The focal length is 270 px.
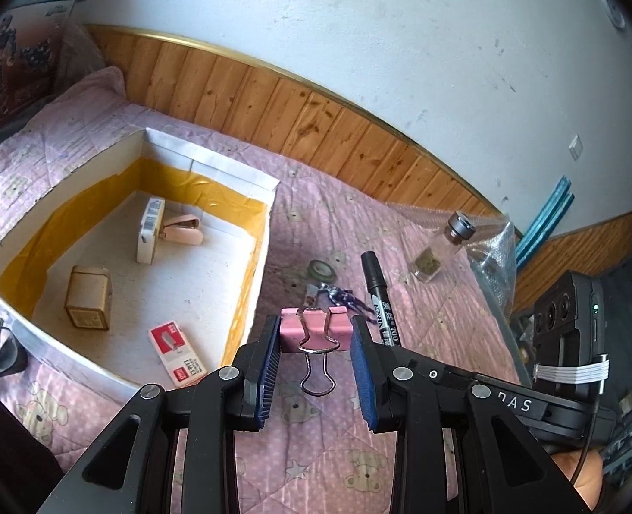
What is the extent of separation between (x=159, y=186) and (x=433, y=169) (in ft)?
2.458

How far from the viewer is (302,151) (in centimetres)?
70.8

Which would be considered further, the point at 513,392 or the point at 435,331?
the point at 435,331

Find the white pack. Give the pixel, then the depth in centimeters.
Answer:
[151, 231], 26.4 centimeters

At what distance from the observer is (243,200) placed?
1.208 ft

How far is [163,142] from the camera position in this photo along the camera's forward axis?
0.989 feet

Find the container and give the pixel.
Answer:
(269, 227)

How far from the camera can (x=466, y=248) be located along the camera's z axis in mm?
933

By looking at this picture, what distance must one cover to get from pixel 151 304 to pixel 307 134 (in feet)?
1.951

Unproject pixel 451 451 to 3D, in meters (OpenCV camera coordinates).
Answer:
(0.213, 0.305, 0.293)

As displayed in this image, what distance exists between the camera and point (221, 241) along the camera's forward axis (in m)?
0.382

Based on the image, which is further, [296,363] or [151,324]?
[296,363]

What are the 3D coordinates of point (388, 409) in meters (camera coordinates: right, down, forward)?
(0.022, 0.046, 0.069)

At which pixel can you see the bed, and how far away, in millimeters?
[424,296], 569 millimeters

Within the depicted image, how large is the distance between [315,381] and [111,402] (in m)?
0.235

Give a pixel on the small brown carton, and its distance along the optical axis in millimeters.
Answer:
(88, 298), 181 millimeters

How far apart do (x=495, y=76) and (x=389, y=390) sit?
0.903 meters

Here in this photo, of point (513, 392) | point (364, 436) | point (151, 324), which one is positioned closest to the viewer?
point (513, 392)

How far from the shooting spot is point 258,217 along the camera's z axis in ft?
1.263

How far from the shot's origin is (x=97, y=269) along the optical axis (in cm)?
20.3

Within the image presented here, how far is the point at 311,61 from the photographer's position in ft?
1.777

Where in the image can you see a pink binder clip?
(315, 328)

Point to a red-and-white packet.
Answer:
[177,353]
